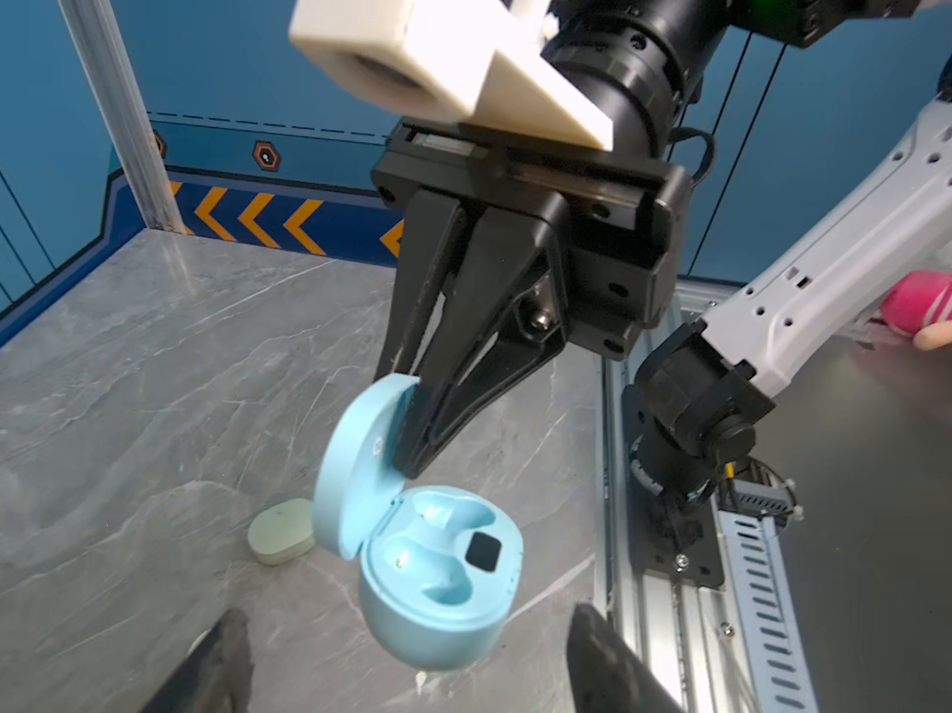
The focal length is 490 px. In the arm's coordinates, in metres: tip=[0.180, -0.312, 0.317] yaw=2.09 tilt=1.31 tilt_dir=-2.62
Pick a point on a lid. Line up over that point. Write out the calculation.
Lid: at (361, 482)
Going straight down, the gripper lands at: (407, 684)
Offset right in the picture ~ -0.011 m
Offset up in the picture ~ 0.039 m
Picture right, in the arm's axes = (cos(yaw), sin(yaw)) = (cos(2.09), sin(2.09)) = (-0.496, 0.868)
Picture up, in the arm's axes = (-sin(yaw), cos(yaw)) = (-0.868, -0.496)
Move = offset right * picture right + offset up * picture up = -0.011 * (-0.496, 0.868) + 0.039 * (-0.868, -0.496) = (-0.028, -0.029) m
Target = tip + move = (0.180, -0.312) + (-0.028, -0.029) = (0.152, -0.341) m
Length of the move = sqrt((-0.028)**2 + (-0.029)**2) = 0.040 m
Lined up already (within 0.02 m)? 0.040 >= 0.02, so no
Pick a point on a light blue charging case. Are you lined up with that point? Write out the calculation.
Light blue charging case: at (439, 549)
Going straight down, the gripper lands at: (407, 684)
Offset right in the picture ~ 0.009 m
Offset up in the picture ~ 0.030 m
Picture right, in the arm's axes = (cos(yaw), sin(yaw)) = (cos(2.09), sin(2.09)) = (-0.496, 0.868)
Picture up, in the arm's axes = (-sin(yaw), cos(yaw)) = (-0.868, -0.496)
Move = offset right * picture right + offset up * picture up = 0.009 * (-0.496, 0.868) + 0.030 * (-0.868, -0.496) = (-0.031, -0.007) m
Target = tip + move = (0.180, -0.312) + (-0.031, -0.007) = (0.149, -0.319) m
Length of the move = sqrt((-0.031)**2 + (-0.007)**2) = 0.032 m
Lined up (within 0.02 m)? 0.032 >= 0.02, so no
